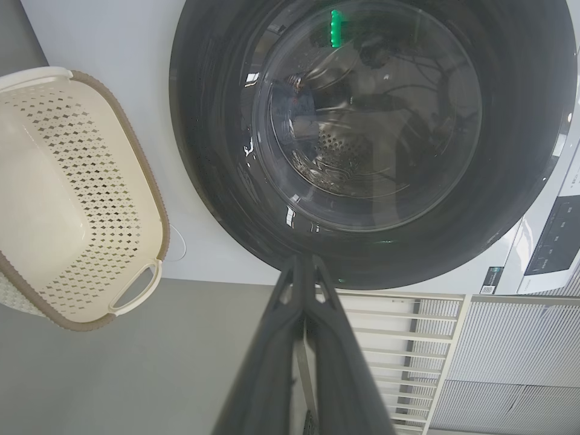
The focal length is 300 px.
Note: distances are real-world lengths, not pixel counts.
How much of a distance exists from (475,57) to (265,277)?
47.5 centimetres

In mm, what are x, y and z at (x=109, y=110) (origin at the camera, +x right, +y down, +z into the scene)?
(-245, -145, 410)

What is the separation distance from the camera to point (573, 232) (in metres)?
0.383

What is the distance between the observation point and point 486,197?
1.163 feet

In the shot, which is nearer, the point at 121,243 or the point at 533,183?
the point at 533,183

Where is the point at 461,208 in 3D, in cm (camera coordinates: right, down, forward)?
(22.7, -1.1, 37.4)

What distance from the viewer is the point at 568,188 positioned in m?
0.347

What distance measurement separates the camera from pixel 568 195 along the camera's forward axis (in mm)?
352

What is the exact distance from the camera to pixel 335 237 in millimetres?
431

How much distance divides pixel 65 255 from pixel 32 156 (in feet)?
0.474

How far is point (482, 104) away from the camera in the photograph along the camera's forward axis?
0.330 meters

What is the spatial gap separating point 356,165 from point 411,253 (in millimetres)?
141

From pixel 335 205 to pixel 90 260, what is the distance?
354 millimetres

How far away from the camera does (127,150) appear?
0.442 metres

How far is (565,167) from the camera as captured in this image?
1.102ft

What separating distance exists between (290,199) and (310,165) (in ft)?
0.186

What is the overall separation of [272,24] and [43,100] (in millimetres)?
321

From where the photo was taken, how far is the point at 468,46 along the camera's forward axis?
30.8 centimetres

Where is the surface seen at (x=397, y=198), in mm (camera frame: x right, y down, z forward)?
(153, -27, 407)

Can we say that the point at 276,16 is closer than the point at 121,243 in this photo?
Yes
